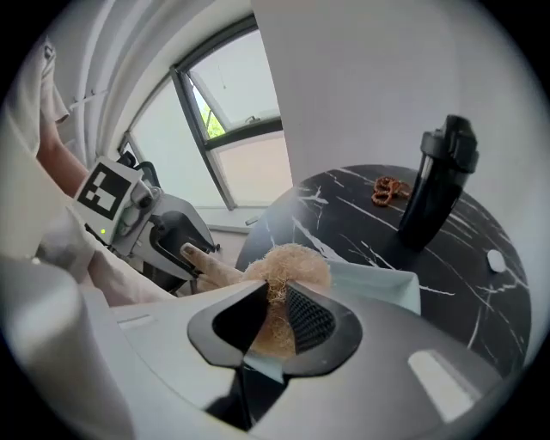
1. Which is nearest the camera out of the surface at x=245, y=204 and the surface at x=357, y=110?
surface at x=357, y=110
2. Which has more distance from the camera: the surface at x=168, y=180 or the surface at x=176, y=202?
surface at x=168, y=180
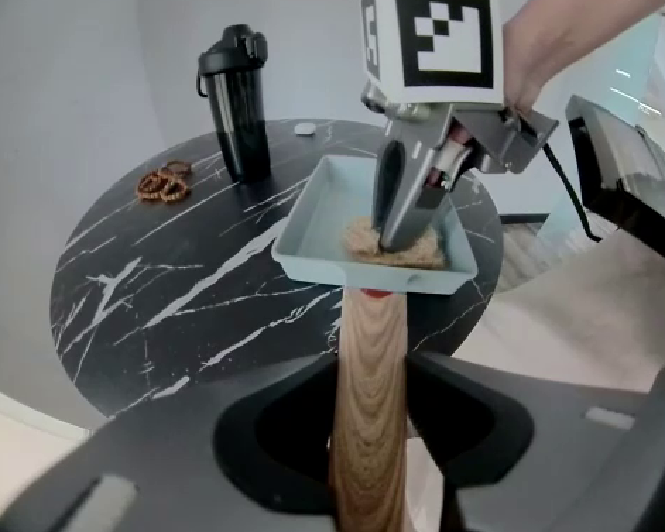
3. Which is nearest the camera out of the surface at x=442, y=230 and the surface at x=388, y=157?
surface at x=388, y=157
4. Which has more distance from the camera: the surface at x=370, y=313 or the surface at x=460, y=206?
surface at x=460, y=206
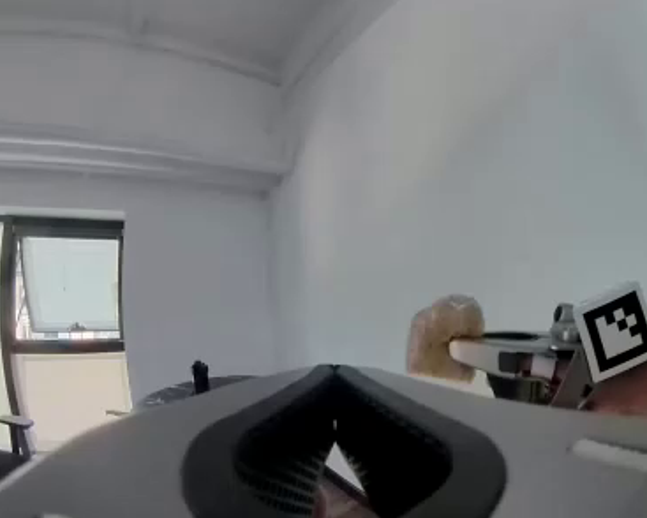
5. Which is nearest the camera out of the surface at x=445, y=134 and the surface at x=97, y=115?
surface at x=445, y=134
6. Which has more distance from the camera: the surface at x=175, y=330 or the surface at x=372, y=214?
surface at x=175, y=330
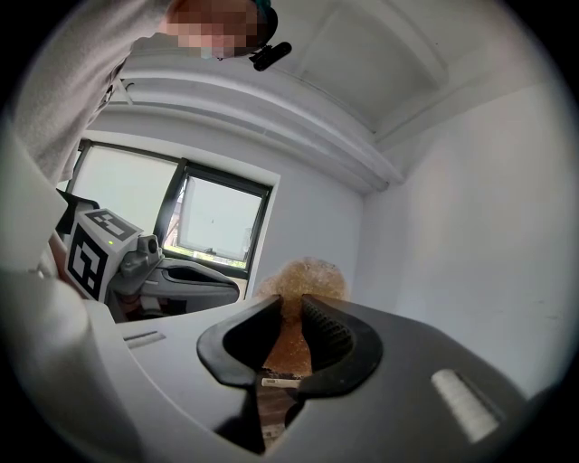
7. Which is nearest the camera out of the surface at x=303, y=224 and the surface at x=356, y=217?
surface at x=303, y=224
8. Which has more distance from the camera: the surface at x=297, y=330 or the surface at x=260, y=240?
surface at x=260, y=240
